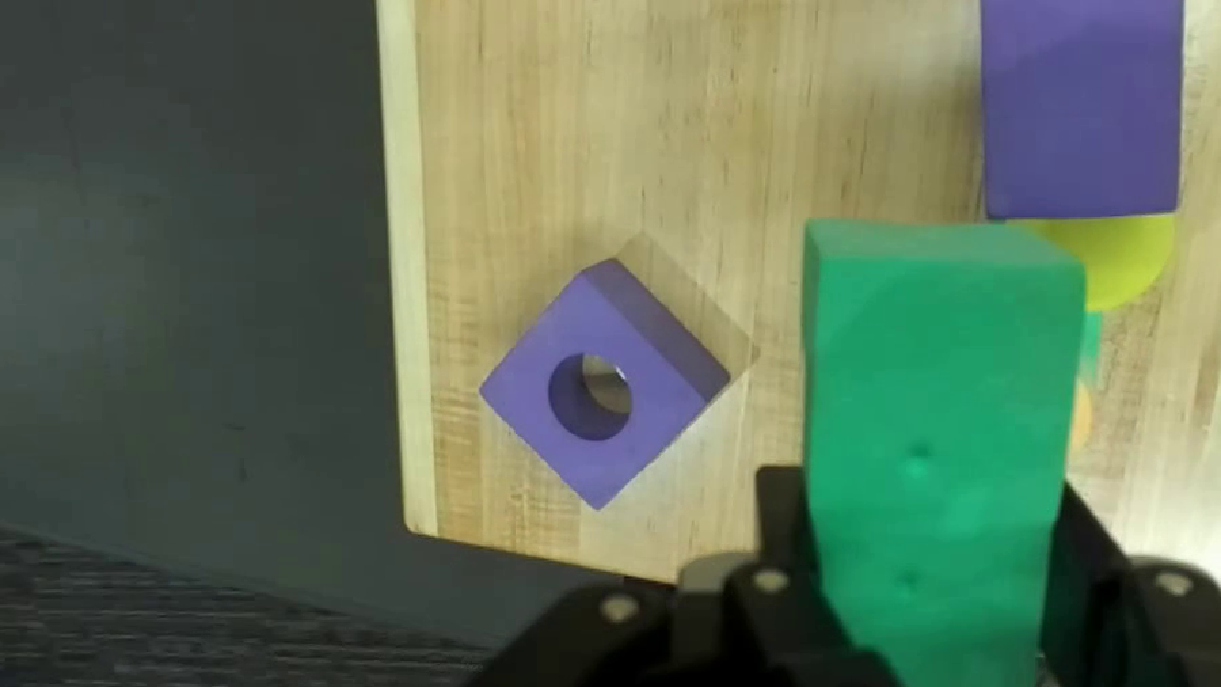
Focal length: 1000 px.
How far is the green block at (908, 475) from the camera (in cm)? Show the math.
True size ≈ 3.8 cm
Edges: (805, 472), (1062, 480)
Apparent size = √((1062 - 805)² + (480 - 472)²) = 257 px
Distance = focal length × true size / apparent size = 1000 × 3.8 / 257 = 14.8 cm
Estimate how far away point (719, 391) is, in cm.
42.6
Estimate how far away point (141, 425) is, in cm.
189.5
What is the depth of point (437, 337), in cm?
47.5
